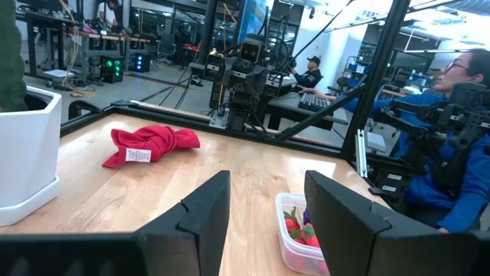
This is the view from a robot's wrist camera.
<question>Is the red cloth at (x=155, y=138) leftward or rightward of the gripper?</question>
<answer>left</answer>
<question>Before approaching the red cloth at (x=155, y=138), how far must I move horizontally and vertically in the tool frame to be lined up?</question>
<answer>left by 7.8 inches, down by 4.5 inches</answer>
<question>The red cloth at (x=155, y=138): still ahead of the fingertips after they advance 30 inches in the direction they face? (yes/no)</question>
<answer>no</answer>
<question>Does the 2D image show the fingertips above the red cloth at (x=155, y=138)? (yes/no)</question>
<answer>no</answer>
